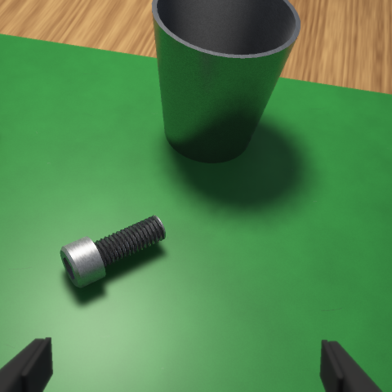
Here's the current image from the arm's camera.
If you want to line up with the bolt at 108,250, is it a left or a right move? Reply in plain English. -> Horizontally, the bolt at 108,250 is offset from the gripper to the left.
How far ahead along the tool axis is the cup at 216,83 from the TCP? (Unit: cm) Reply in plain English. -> The gripper's remaining advance to be level with the cup at 216,83 is 20.2 centimetres.
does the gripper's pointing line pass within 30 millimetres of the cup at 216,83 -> no
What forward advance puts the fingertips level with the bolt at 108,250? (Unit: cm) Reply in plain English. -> The forward offset of the bolt at 108,250 from the gripper's fingertips along the gripper's axis is 17.2 centimetres.
